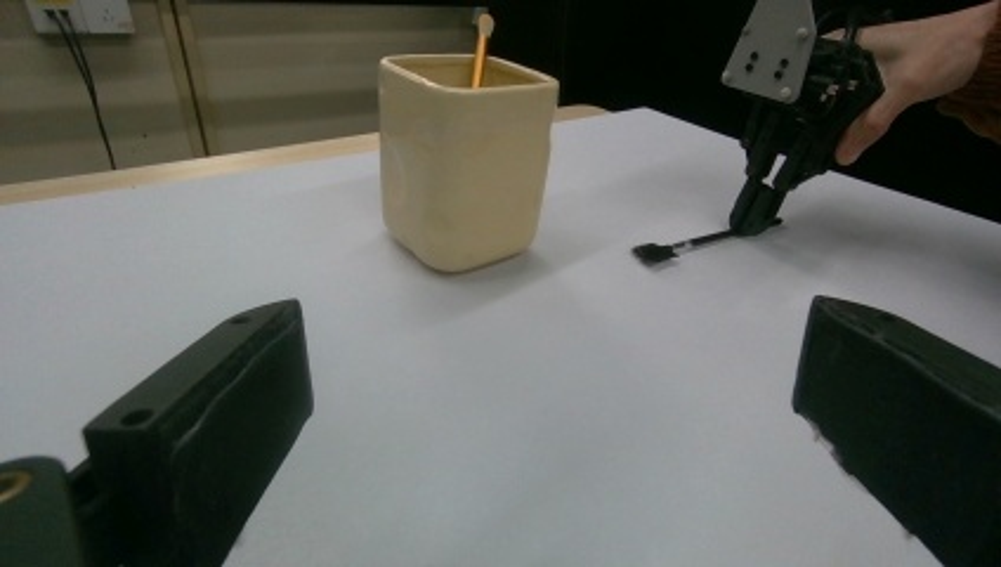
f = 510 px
Determine whether the cup is wider than 66 millimetres.
A: No B: Yes
-> B
What would a ruler say the cup is, lengthwise?
A: 138 millimetres B: 79 millimetres
-> A
